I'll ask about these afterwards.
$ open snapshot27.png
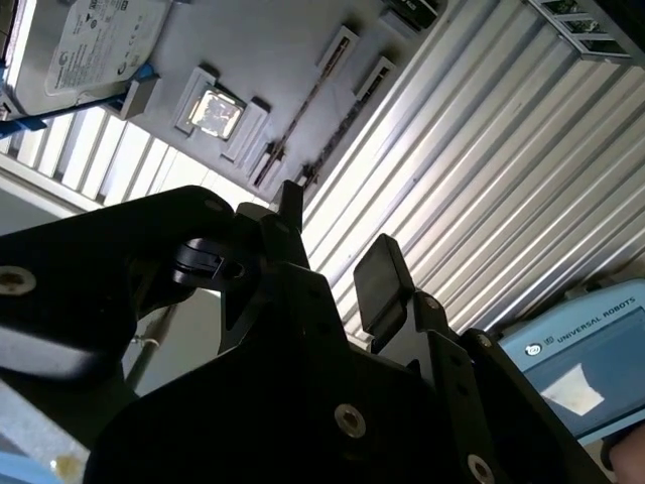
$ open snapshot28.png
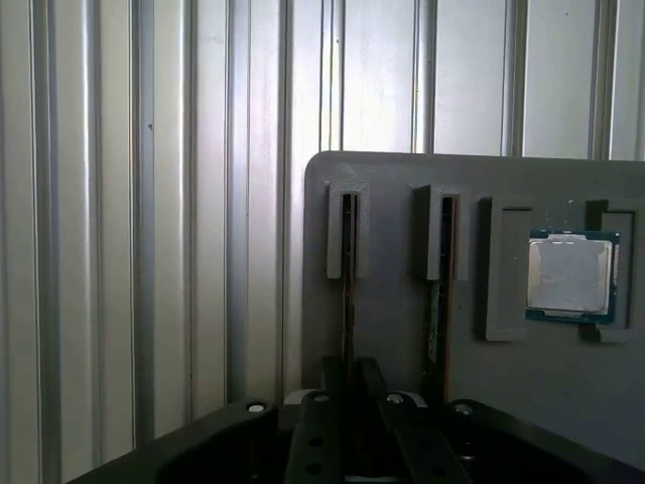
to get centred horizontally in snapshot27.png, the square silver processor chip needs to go right.
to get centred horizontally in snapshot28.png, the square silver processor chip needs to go left.
